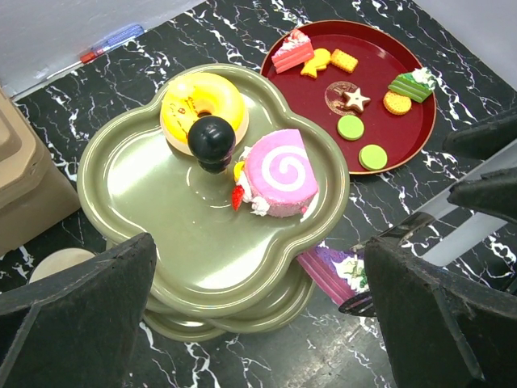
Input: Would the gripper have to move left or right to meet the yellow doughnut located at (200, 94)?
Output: left
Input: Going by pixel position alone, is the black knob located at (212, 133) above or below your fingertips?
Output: above
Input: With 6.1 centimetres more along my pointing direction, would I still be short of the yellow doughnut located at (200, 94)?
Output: yes
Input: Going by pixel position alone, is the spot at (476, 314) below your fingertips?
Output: yes
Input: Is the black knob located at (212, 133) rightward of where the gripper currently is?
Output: no
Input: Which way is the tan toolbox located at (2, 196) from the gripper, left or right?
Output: left
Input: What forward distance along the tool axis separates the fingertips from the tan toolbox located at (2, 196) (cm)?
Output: 12.8 centimetres
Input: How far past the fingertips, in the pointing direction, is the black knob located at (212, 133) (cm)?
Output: 7.8 centimetres
